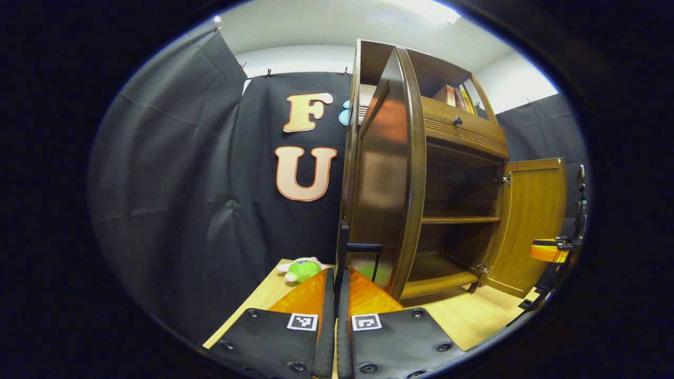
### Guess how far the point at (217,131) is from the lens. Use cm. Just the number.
66.1

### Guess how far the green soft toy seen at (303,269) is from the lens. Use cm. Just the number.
56.9

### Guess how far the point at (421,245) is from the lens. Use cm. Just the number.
73.5

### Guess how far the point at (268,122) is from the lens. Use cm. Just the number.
87.8

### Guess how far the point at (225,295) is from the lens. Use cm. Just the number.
59.4

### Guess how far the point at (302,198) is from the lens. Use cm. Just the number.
85.0

